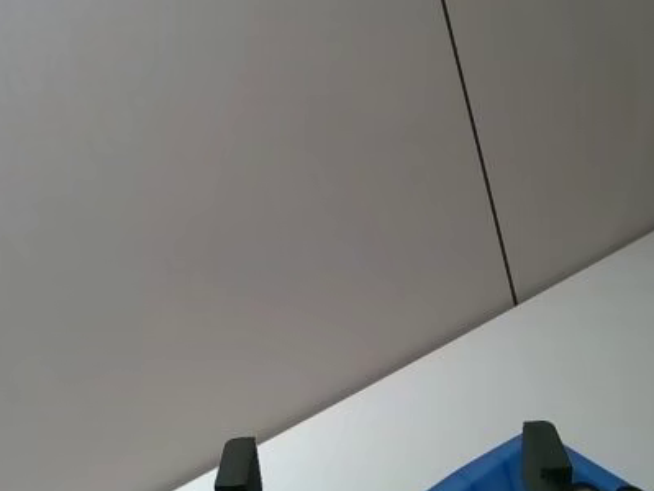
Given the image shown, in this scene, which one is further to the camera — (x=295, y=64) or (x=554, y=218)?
(x=554, y=218)

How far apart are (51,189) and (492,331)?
1.294 ft

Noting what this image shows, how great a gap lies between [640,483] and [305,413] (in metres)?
0.279

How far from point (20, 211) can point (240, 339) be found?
7.54 inches

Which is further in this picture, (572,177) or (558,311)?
(572,177)

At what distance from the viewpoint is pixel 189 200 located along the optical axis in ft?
1.649

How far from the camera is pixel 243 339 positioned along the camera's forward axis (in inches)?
21.18

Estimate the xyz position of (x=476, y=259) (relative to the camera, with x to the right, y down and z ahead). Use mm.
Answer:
(144, 13, 616)

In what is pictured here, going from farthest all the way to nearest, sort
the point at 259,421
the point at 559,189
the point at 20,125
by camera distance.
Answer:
the point at 559,189 > the point at 259,421 > the point at 20,125

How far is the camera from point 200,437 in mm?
534

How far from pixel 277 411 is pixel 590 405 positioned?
25.5 cm

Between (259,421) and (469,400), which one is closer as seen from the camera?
(469,400)

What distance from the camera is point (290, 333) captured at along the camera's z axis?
1.817ft

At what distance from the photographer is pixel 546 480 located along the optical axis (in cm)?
16.0

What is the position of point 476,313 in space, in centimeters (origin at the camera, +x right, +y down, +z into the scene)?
(14.6, 6.6, 62.7)

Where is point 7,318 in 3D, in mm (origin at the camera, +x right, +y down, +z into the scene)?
(-225, 51, 465)

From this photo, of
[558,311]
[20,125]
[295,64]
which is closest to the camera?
[20,125]

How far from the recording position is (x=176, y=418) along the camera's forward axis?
524 mm

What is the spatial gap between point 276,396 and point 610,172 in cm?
41.2

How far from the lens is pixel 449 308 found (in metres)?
0.614

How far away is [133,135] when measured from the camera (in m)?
0.480

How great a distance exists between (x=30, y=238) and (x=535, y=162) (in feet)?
1.476

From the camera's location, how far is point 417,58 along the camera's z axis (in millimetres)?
556
